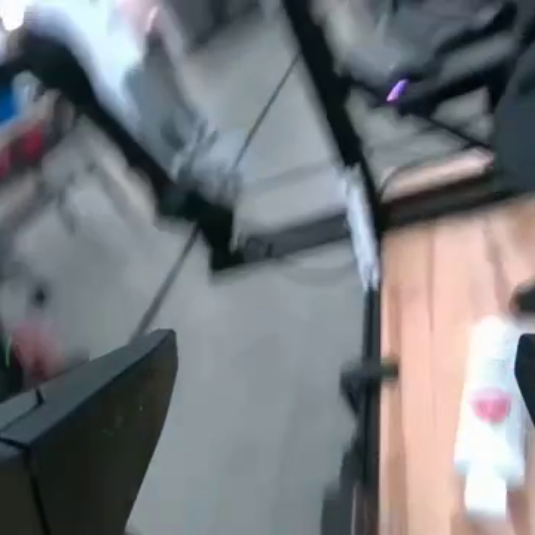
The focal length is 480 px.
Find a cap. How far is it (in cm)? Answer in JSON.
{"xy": [486, 485], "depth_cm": 32.9}
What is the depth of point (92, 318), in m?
2.770
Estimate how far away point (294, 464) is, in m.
1.483
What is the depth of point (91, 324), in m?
2.707
